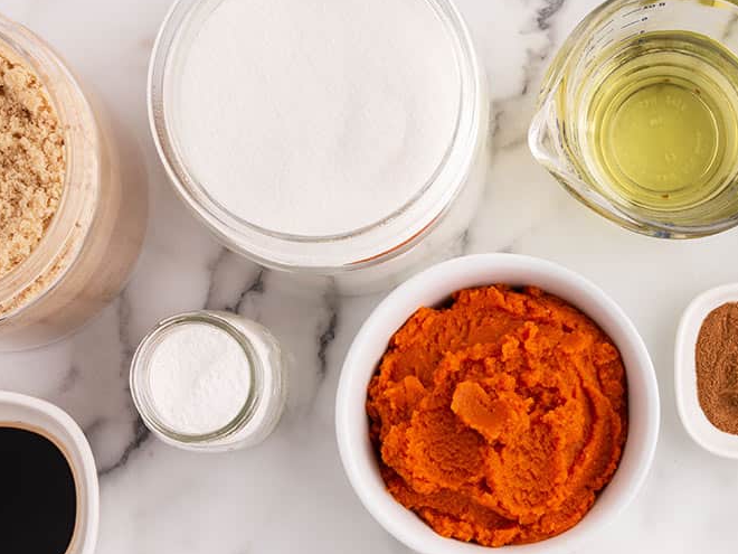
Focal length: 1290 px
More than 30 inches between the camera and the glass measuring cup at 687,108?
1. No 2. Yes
1.
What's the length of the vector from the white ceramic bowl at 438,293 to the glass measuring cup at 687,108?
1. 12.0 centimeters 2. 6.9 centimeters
1.
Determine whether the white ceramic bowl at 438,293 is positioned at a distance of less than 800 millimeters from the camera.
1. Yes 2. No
1.
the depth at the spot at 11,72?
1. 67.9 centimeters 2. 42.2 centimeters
2.
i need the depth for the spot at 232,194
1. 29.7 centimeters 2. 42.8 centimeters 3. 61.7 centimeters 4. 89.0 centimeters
2.
